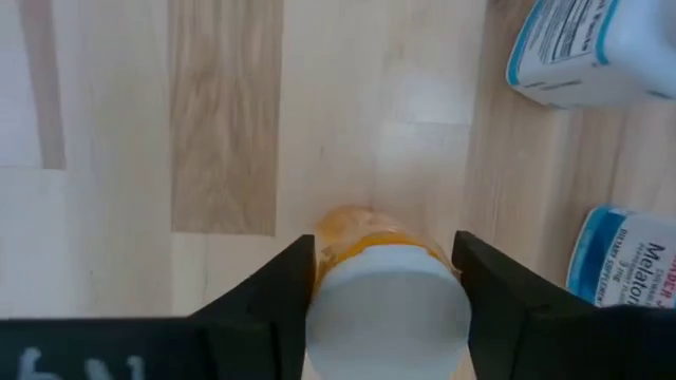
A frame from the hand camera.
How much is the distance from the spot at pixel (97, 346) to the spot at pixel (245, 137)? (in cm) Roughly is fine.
As the crow flies, the spot at pixel (97, 346) to the spot at pixel (245, 137) is 12 centimeters.
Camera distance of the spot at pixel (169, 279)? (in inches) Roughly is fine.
The spot at pixel (169, 279) sits 6 inches from the camera.
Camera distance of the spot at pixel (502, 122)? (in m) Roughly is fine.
Along the camera's viewing axis, the spot at pixel (502, 122) is 0.16 meters out.
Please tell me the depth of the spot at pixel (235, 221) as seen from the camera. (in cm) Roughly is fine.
The z-distance from the camera to the spot at pixel (235, 221) is 16 centimeters.
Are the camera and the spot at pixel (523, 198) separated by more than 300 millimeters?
no
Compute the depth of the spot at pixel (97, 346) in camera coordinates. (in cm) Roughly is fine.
Seen from the camera, the spot at pixel (97, 346) lies at a depth of 4 centimeters.
